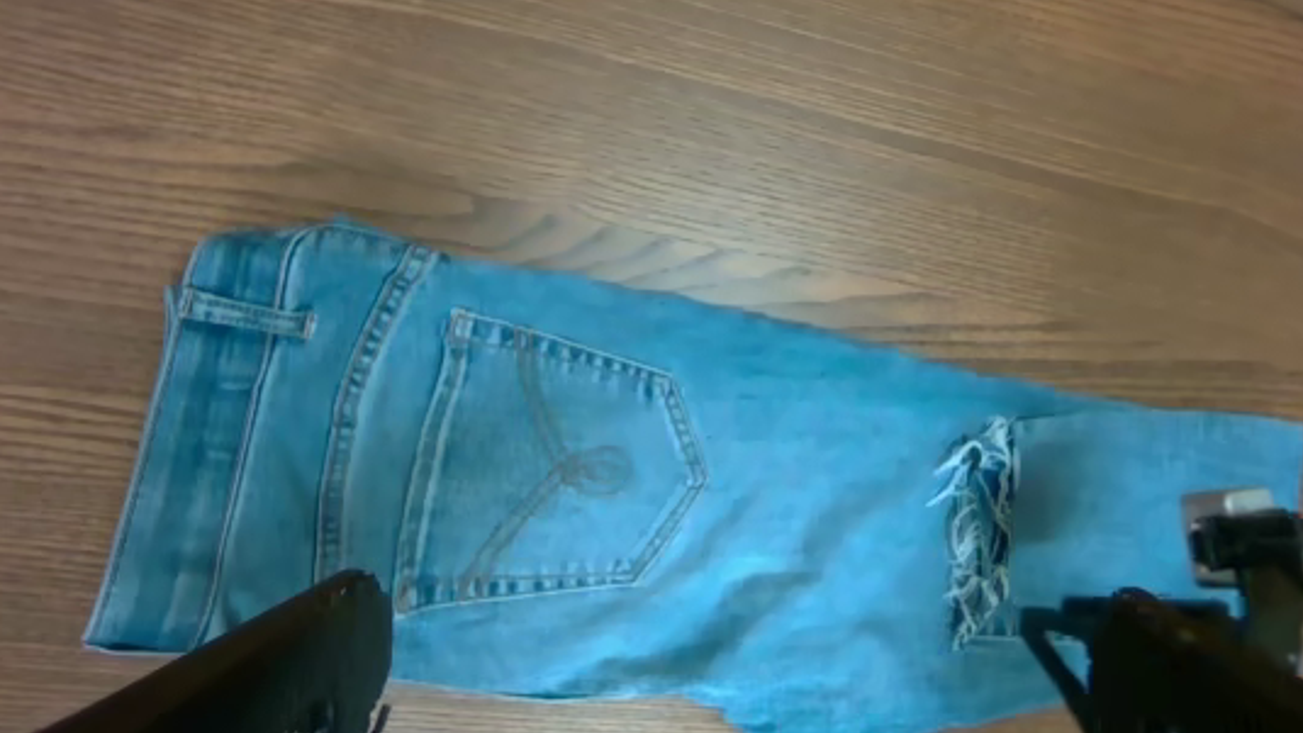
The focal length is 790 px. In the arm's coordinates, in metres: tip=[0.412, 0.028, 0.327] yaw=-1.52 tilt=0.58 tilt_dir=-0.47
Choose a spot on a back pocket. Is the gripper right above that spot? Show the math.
Back pocket: pixel (561, 471)
Going straight down, the gripper lands at: (544, 420)
Offset right in the picture ≈ 0.010 m
Offset up in the picture ≈ -0.027 m
Picture right, in the arm's axes = (cos(yaw), sin(yaw)) = (cos(-1.52), sin(-1.52)) = (0.051, -0.999)
Picture up, in the arm's axes = (-sin(yaw), cos(yaw)) = (0.999, 0.051)
Move = offset right × picture right + offset up × picture up = 0.010 × (0.051, -0.999) + (-0.027) × (0.999, 0.051) = (-0.026, -0.011) m
New position = tip + move = (0.412, 0.028) + (-0.026, -0.011) = (0.386, 0.017) m
Distance to move = √((-0.026)² + (-0.011)²) = 0.028 m
Lined up (within 0.02 m)? 0.028 ≥ 0.02, so no
